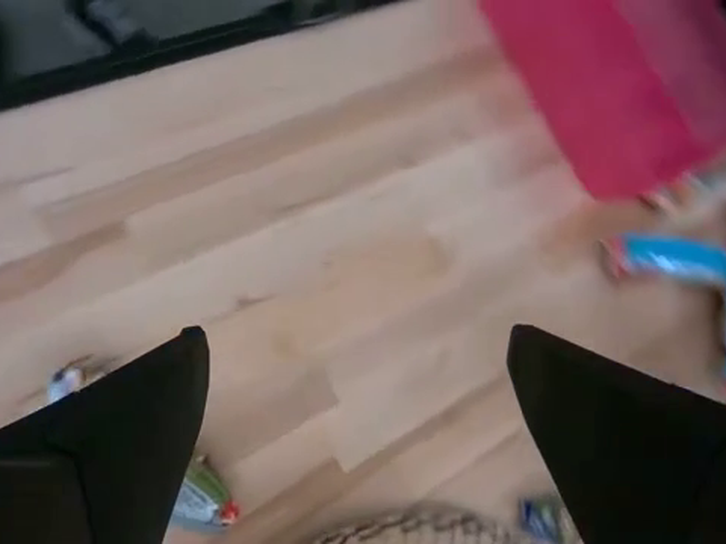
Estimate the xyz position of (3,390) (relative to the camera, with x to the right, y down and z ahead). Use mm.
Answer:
(-211, 70, 273)

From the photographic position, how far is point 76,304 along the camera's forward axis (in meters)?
0.296

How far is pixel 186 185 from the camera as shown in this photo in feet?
1.099

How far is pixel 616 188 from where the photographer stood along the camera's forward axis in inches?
17.45

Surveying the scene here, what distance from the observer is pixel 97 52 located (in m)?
0.328

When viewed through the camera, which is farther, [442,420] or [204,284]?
[442,420]

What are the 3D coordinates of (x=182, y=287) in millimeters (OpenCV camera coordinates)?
(-121, 11, 320)

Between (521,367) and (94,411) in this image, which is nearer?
(94,411)

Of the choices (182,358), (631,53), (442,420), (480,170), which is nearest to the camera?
(182,358)

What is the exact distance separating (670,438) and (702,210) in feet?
1.751

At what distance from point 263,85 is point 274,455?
268mm

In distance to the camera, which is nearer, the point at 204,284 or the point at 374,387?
the point at 204,284

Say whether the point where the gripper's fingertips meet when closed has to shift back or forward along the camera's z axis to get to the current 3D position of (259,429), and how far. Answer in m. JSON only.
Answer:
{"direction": "forward", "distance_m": 0.210}

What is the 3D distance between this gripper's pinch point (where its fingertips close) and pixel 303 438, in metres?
0.242

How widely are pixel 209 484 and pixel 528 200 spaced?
335mm

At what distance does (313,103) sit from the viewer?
1.253ft

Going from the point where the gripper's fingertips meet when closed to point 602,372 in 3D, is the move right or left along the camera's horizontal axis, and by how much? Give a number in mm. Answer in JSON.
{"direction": "right", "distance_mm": 37}

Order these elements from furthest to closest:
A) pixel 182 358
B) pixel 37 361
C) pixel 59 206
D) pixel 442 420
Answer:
1. pixel 442 420
2. pixel 59 206
3. pixel 37 361
4. pixel 182 358

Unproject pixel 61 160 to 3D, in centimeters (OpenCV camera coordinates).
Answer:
(-19.9, -7.3, 30.8)

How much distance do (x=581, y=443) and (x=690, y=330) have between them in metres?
0.463

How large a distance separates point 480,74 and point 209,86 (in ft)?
0.786

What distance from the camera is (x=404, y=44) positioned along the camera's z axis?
424 mm

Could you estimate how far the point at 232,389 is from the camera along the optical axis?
0.319 m

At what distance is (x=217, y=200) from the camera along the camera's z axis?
340 mm

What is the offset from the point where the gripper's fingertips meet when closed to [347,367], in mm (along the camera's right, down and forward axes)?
(-14, 50, 239)

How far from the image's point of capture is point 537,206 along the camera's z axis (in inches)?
17.26

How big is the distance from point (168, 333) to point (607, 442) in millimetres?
285
